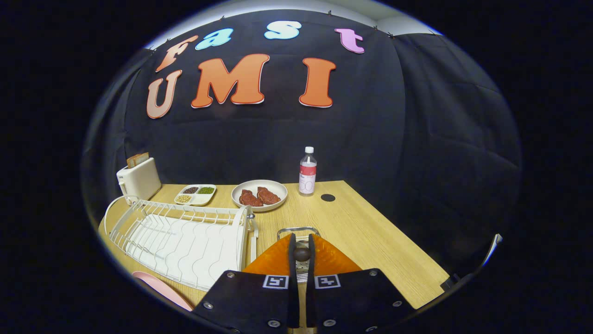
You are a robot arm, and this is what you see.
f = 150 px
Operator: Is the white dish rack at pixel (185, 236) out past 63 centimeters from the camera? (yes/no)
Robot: no
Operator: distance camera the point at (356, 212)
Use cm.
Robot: 42.9
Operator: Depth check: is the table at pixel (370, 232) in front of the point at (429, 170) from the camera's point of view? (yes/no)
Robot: yes
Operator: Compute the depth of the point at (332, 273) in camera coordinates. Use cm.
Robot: 7.4
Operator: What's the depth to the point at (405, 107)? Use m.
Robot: 0.590
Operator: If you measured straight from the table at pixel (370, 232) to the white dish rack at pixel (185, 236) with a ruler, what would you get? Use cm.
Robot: 46.5
